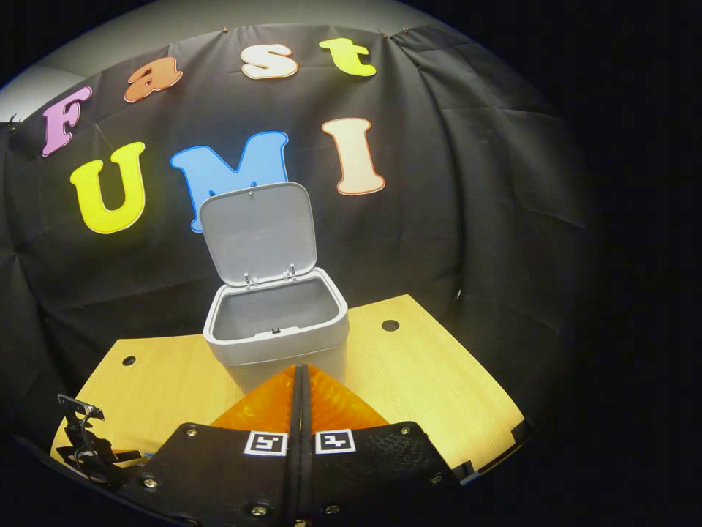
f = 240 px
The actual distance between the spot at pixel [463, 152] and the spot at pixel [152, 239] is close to 111 cm.
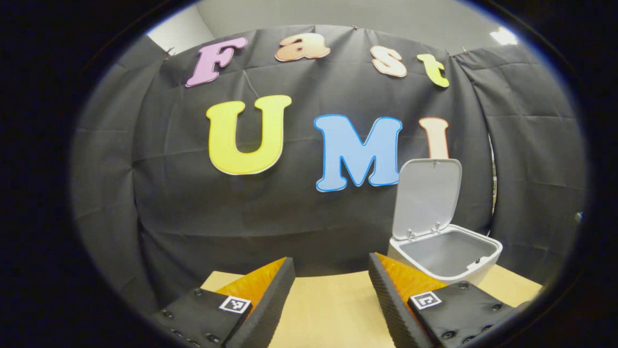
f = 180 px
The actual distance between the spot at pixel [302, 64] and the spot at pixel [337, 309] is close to 102 cm.
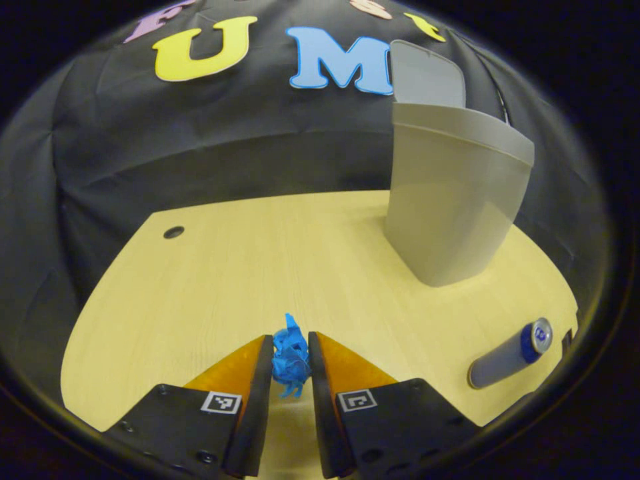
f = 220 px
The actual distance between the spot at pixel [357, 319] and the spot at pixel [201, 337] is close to 22 cm.
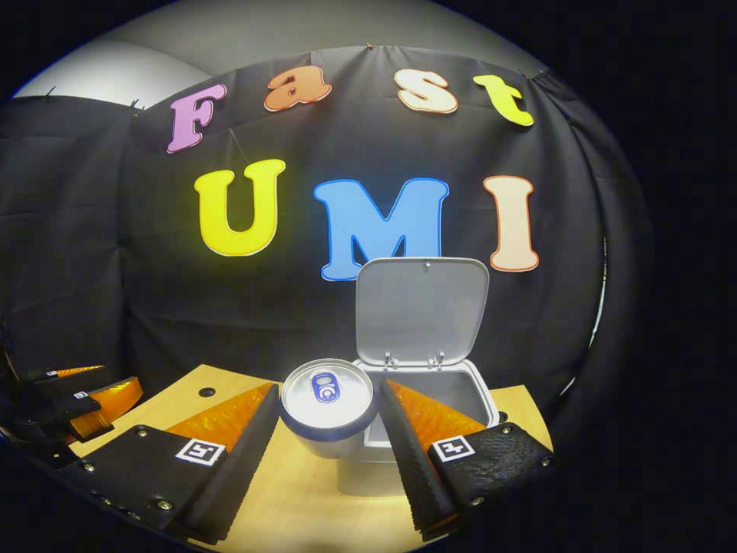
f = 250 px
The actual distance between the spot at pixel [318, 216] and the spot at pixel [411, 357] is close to 44 cm.
